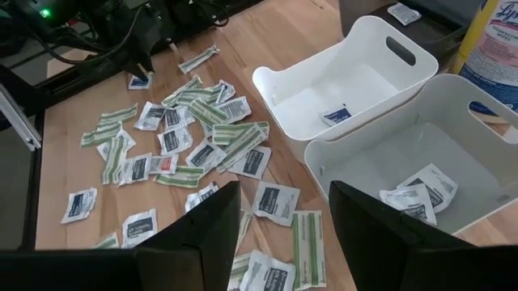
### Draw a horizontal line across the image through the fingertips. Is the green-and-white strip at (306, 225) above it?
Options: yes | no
no

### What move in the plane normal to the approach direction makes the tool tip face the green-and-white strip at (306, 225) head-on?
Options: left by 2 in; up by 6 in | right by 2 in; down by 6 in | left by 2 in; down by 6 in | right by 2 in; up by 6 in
right by 2 in; down by 6 in

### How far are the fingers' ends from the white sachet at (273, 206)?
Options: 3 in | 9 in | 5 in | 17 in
9 in

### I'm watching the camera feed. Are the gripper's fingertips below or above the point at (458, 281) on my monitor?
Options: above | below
above

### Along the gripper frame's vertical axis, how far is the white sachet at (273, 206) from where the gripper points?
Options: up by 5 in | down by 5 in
down by 5 in

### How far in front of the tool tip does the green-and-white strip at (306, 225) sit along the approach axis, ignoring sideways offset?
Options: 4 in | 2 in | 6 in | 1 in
6 in

